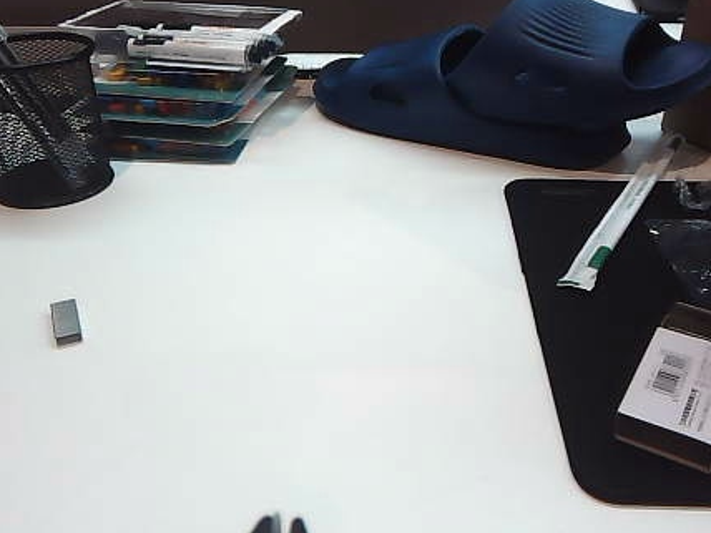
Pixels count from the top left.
<question>i need the depth for the spot at 7,234
Options: 47.9cm | 83.4cm</question>
<answer>47.9cm</answer>
<question>i need the depth for the spot at 497,112
Options: 55.5cm | 103.9cm</question>
<answer>55.5cm</answer>
<question>i need the depth for the spot at 509,309
Options: 146.1cm | 95.0cm | 61.8cm | 40.2cm</question>
<answer>40.2cm</answer>
<question>i need the depth for the spot at 655,425
Options: 50.2cm | 30.0cm</question>
<answer>30.0cm</answer>
<question>i need the depth for the spot at 573,502
Options: 66.4cm | 100.2cm | 44.0cm | 29.2cm</question>
<answer>29.2cm</answer>
